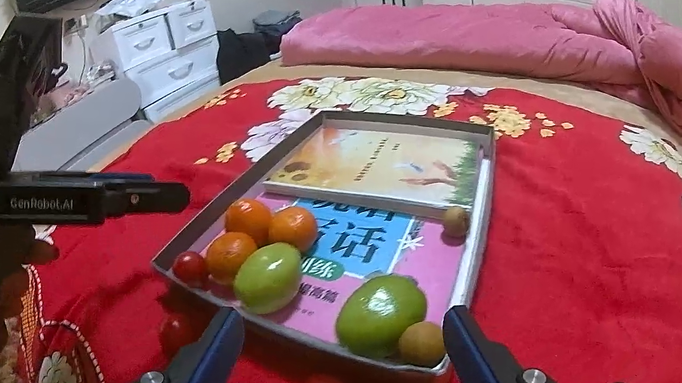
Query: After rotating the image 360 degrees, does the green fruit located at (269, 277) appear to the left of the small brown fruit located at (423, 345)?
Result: yes
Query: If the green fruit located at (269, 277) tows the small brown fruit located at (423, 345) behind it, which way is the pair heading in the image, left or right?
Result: left
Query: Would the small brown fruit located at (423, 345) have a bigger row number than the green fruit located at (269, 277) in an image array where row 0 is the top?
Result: yes
